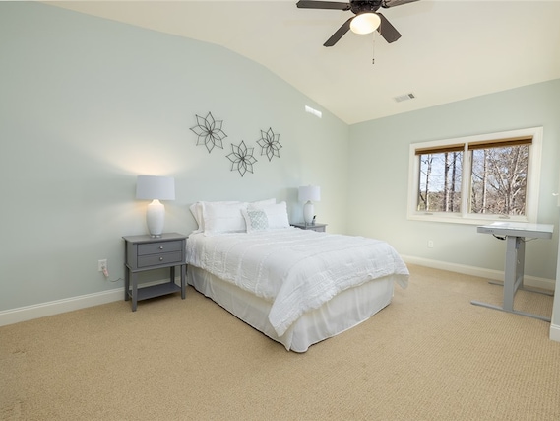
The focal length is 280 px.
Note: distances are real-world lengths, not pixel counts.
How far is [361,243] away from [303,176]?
228 centimetres

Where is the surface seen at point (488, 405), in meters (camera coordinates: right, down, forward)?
(1.15, 1.07, 1.46)

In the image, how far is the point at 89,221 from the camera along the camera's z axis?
112 inches

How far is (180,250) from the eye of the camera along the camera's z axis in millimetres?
3026

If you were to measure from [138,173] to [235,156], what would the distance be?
128 cm

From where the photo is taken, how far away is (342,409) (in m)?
1.46

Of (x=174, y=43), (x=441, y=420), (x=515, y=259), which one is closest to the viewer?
(x=441, y=420)

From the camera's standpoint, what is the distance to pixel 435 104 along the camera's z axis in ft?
13.8

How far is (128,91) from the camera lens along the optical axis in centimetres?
301

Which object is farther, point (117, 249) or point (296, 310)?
point (117, 249)

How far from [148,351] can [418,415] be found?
1.80m

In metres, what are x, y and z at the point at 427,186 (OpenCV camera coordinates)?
(2.49, -0.40, 4.53)

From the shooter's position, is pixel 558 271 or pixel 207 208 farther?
pixel 207 208

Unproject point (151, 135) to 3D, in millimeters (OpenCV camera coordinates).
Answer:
(-1451, -847, 3185)

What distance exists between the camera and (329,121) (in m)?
5.14

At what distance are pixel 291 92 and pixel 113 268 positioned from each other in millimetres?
3543

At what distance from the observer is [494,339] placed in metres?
2.17

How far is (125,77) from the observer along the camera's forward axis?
2.99 metres

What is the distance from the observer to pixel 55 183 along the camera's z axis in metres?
2.66

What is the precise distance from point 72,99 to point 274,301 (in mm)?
2677

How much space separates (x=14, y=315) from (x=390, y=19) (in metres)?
4.47

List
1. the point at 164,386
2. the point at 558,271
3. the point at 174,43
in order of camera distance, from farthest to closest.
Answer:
the point at 174,43
the point at 558,271
the point at 164,386
